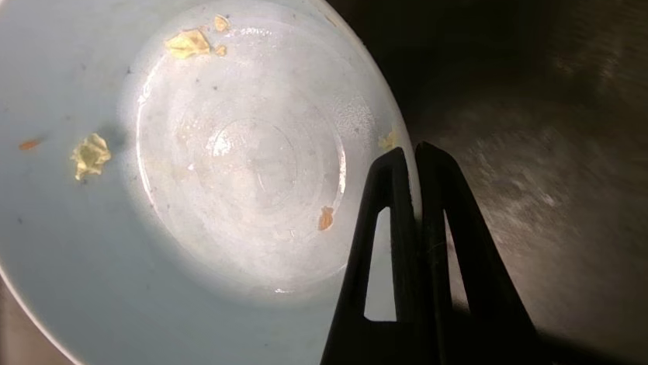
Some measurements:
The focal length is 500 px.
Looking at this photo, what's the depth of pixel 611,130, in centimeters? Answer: about 18.9 centimeters
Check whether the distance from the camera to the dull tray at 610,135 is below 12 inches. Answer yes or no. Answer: yes
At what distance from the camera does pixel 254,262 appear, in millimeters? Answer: about 183 millimeters
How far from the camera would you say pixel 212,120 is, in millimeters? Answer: about 178 millimeters
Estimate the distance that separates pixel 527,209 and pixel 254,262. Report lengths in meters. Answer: about 0.114 meters
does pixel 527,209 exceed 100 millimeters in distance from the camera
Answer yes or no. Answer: yes
